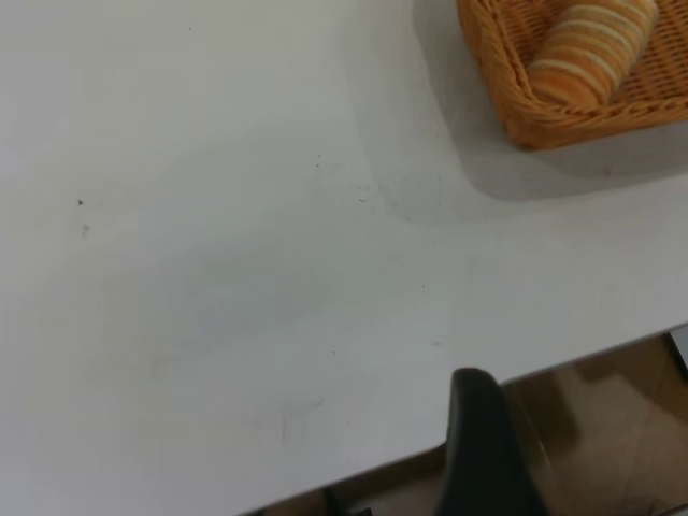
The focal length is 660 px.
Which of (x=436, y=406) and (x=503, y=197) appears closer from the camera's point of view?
(x=436, y=406)

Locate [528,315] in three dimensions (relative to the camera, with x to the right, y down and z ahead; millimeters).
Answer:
(118, 33, 439)

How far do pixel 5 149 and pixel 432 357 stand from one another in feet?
1.070

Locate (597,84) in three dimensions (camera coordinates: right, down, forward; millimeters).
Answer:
(156, -116, 422)

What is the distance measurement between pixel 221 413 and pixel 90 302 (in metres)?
0.113

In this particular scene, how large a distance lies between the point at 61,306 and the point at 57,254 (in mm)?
37

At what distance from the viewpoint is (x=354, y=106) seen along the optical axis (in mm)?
490

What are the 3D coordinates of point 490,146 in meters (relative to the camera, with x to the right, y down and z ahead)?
(0.102, -0.088, 0.484)

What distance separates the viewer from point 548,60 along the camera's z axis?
1.404 ft

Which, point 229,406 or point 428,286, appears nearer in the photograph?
point 229,406

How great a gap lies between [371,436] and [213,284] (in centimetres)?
14.3

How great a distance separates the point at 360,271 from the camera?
1.456ft

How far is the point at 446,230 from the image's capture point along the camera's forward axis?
0.458 meters

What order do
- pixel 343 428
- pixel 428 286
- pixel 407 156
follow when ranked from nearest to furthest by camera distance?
pixel 343 428 → pixel 428 286 → pixel 407 156

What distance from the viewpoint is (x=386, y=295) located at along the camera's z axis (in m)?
0.439

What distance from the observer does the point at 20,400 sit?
0.404 metres

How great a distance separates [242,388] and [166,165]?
16.9 centimetres

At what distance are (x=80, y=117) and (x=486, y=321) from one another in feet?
1.047

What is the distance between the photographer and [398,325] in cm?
43.1

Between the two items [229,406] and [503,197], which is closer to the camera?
[229,406]

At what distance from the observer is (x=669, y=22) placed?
0.519m

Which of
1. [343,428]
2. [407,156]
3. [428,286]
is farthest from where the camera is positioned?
[407,156]

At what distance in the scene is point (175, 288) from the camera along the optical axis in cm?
43.3
